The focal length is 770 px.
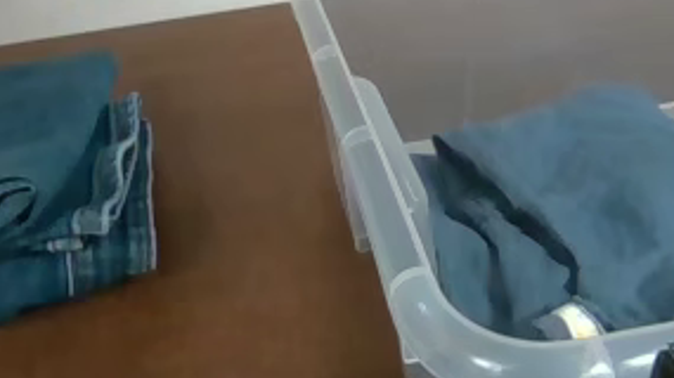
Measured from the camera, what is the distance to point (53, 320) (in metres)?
0.347

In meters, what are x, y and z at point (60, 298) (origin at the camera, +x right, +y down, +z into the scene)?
(-0.126, 0.050, 0.344)

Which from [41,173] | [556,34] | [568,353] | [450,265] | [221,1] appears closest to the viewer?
[568,353]

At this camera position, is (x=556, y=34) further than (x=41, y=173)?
Yes

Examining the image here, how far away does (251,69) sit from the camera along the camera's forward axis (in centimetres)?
53.6

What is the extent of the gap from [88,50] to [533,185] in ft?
1.277

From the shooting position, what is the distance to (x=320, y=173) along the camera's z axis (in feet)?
1.404

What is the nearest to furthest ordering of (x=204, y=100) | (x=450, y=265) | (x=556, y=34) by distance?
(x=450, y=265) < (x=556, y=34) < (x=204, y=100)

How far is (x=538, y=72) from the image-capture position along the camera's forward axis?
16.52 inches

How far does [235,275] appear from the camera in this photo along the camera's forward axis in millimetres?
366

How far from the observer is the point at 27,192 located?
32.5cm

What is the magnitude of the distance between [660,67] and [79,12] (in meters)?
0.432

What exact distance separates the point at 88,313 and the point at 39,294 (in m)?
0.024

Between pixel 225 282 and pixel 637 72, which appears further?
pixel 637 72

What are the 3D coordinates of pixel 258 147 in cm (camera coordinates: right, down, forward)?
(-4.7, -2.5, 45.2)

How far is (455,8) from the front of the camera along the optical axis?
389mm

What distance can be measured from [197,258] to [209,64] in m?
0.209

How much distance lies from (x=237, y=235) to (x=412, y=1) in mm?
147

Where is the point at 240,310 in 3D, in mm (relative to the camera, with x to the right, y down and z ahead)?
(-44, 54, 347)

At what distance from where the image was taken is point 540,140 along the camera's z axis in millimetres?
360

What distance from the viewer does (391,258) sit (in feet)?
0.572

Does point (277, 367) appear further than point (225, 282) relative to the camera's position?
No

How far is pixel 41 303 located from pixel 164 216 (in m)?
0.083
